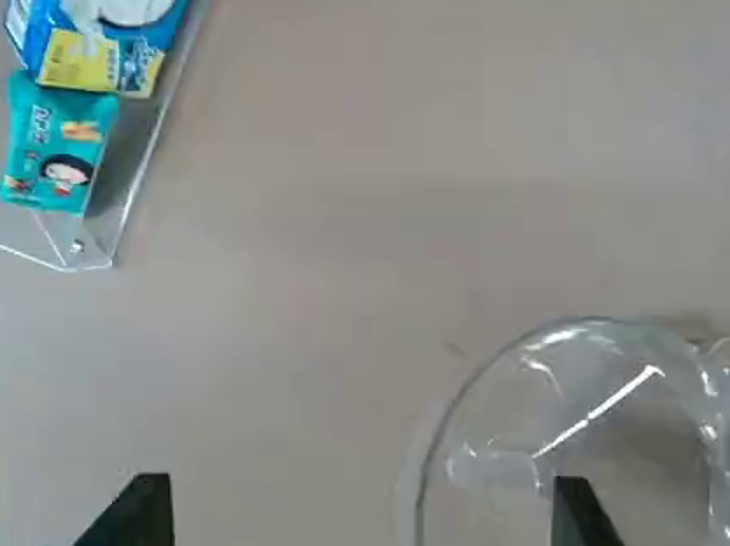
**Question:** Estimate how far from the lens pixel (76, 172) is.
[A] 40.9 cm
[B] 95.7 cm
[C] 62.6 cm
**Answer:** [A]

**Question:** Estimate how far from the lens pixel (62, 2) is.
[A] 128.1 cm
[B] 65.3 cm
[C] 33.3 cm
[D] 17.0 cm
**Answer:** [C]

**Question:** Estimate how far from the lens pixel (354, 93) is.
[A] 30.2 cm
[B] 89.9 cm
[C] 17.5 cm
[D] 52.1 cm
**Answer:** [A]

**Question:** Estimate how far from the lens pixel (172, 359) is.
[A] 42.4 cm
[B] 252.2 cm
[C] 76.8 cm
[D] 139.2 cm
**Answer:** [A]

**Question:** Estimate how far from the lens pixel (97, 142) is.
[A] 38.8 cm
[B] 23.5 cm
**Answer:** [A]

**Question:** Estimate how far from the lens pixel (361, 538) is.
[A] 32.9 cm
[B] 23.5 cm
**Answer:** [A]

